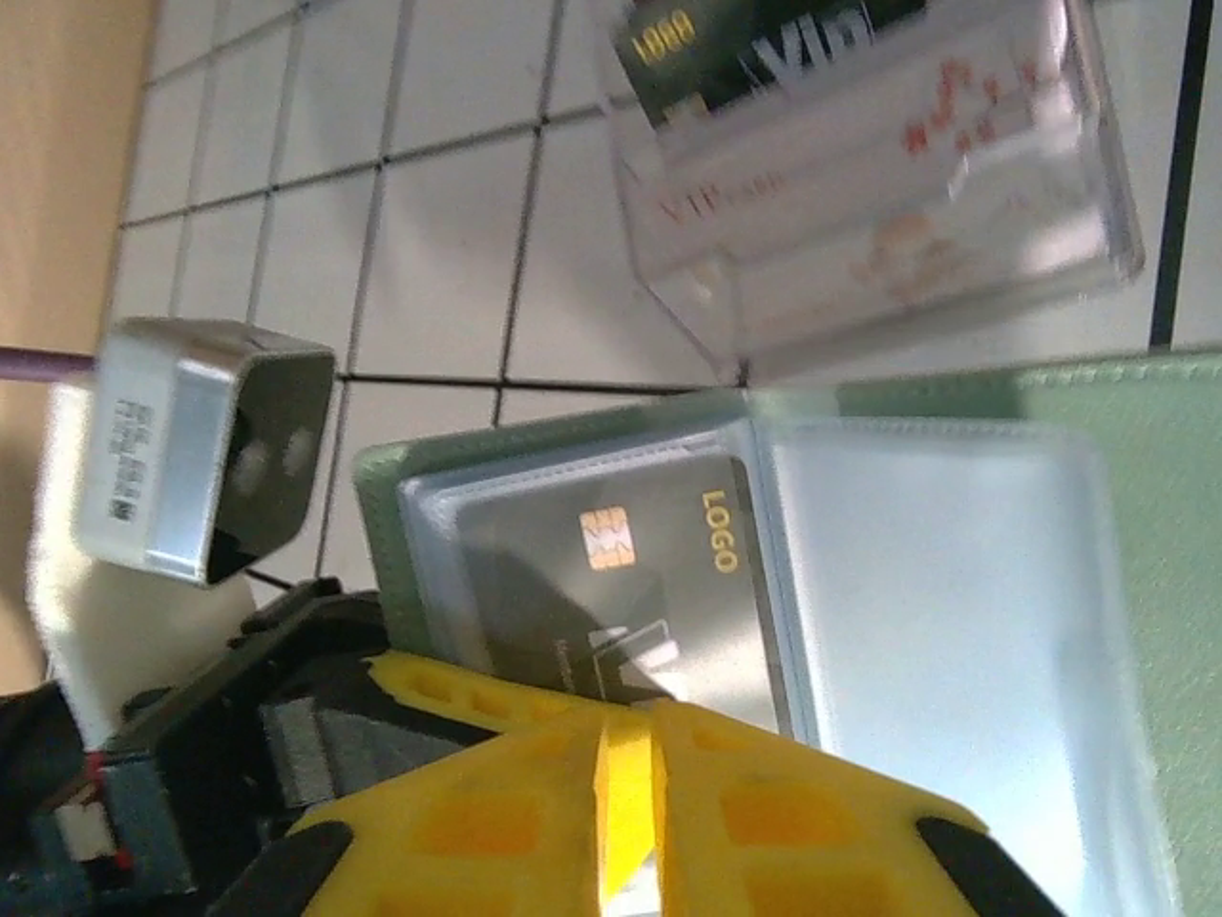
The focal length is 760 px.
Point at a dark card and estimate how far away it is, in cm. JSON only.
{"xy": [617, 581], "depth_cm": 13.8}
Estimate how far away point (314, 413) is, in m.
0.156
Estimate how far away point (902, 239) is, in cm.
17.6
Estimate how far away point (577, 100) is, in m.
0.274
